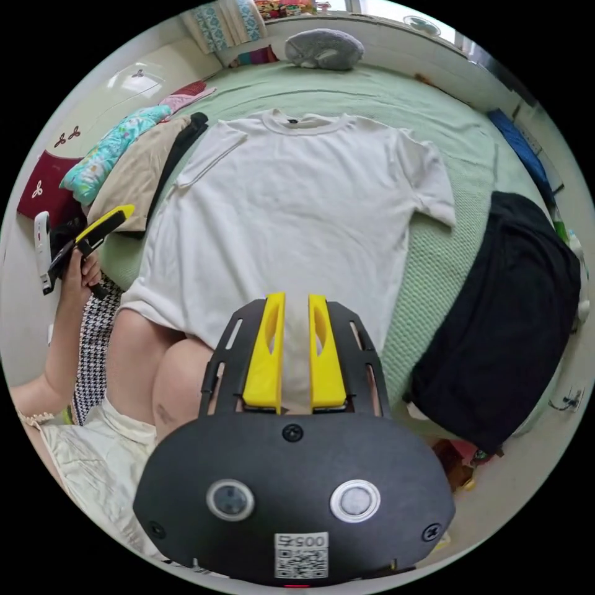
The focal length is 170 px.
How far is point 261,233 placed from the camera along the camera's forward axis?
8.83 inches

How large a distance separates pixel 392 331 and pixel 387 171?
0.764 ft

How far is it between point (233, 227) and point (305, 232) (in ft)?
0.36

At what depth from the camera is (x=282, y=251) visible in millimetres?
216

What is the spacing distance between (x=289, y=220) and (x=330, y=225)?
56mm

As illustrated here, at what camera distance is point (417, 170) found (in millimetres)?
196

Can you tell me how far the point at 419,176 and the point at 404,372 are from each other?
0.29 meters

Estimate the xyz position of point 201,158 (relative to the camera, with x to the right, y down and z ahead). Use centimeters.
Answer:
(-21.2, -31.1, 26.1)

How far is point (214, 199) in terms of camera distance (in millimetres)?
247

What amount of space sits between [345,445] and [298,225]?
0.748ft

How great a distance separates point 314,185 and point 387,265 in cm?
15.3

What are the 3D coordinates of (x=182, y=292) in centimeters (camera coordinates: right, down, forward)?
(-19.0, -1.8, 24.6)

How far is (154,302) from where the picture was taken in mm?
250

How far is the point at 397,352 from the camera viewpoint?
181 millimetres

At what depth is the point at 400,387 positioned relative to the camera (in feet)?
0.58

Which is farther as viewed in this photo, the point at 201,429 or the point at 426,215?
the point at 426,215

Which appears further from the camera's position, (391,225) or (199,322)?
(199,322)

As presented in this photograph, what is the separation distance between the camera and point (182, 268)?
9.68 inches

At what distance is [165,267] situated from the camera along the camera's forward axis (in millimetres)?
256

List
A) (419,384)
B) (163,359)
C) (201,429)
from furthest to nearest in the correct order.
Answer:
(163,359)
(419,384)
(201,429)

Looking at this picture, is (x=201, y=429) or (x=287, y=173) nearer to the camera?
(x=201, y=429)

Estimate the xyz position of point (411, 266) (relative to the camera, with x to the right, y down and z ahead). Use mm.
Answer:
(142, -46, 189)

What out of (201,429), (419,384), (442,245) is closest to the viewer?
(201,429)
